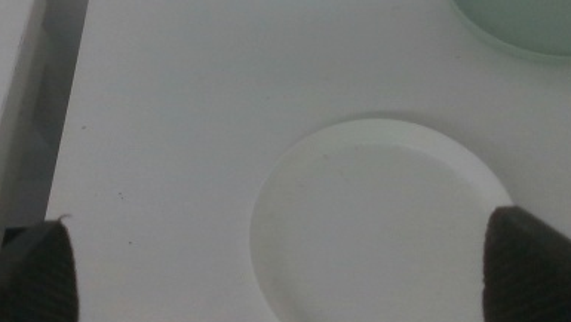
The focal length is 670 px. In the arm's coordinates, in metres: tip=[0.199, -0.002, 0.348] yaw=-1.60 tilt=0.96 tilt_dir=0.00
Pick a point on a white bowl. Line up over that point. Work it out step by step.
White bowl: pixel (381, 235)
Spot straight below the gripper: below the picture
Gap right in the picture ≈ 0.063 m
Gap up in the picture ≈ 0.140 m
Picture right, in the arm's axes = (cos(yaw), sin(yaw)) = (cos(-1.60), sin(-1.60)) = (-0.029, -1.000)
Picture up, in the arm's axes = (-sin(yaw), cos(yaw)) = (1.000, -0.029)
Move = gap right * picture right + gap up * picture up = 0.063 * (-0.029, -1.000) + 0.140 * (1.000, -0.029) = (0.138, -0.067) m
Goal = tip + move = (0.199, -0.002) + (0.138, -0.067) = (0.337, -0.069) m
Distance to move = sqrt(0.138^2 + (-0.067)^2) = 0.153 m
Lined up before moving (within 0.02 m)? 0.153 >= 0.02, so no
